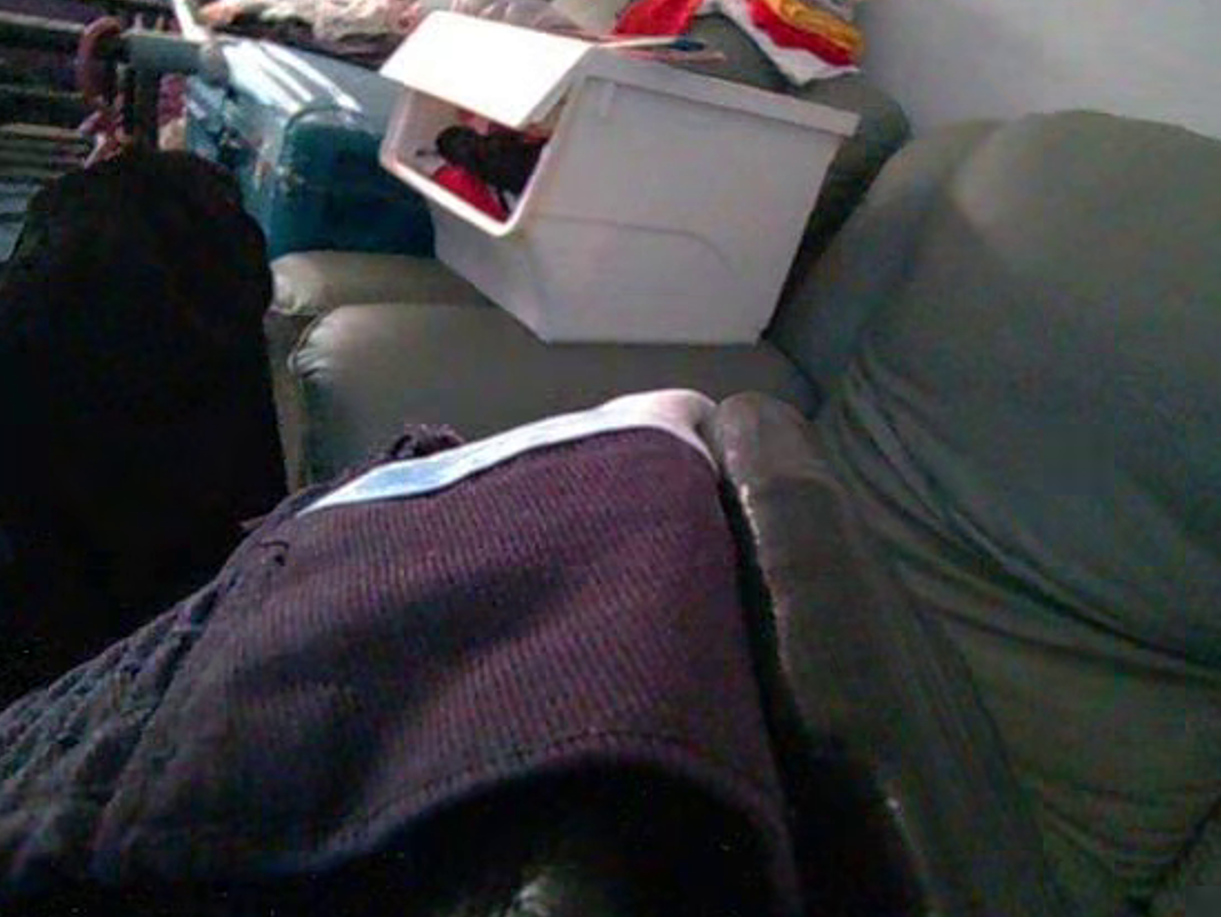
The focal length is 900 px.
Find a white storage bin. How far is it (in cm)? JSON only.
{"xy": [653, 227], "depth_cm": 84.0}
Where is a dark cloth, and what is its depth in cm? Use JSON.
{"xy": [391, 664], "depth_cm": 6.3}
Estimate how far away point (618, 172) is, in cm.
79.4
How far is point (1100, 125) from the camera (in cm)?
79.9
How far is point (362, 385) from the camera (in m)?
0.76
